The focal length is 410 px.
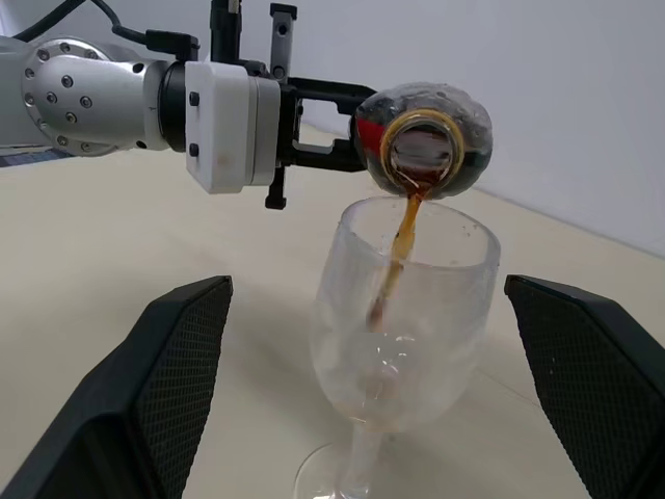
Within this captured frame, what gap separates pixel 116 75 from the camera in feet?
0.64

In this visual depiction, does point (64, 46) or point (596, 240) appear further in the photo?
point (596, 240)

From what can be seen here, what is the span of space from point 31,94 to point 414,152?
0.609 ft

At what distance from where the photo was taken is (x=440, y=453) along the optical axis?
10.49 inches

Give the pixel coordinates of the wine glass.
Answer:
(401,333)

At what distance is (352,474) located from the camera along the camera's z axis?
249mm

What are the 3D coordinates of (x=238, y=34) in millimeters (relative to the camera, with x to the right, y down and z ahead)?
(-40, -97, 182)

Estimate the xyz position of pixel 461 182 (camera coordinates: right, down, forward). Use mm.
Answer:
(51, -26, 157)

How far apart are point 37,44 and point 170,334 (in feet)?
0.67

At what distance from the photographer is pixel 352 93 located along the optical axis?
0.705ft

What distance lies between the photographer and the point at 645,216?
0.53 m

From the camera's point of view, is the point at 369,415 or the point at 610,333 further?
the point at 369,415

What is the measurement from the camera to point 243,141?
0.537 ft

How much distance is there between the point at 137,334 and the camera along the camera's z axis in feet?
0.23

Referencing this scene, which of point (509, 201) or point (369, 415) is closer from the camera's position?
point (369, 415)

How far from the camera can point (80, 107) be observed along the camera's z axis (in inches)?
7.71

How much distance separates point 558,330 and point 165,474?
77 mm

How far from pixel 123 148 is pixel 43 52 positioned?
5.4cm
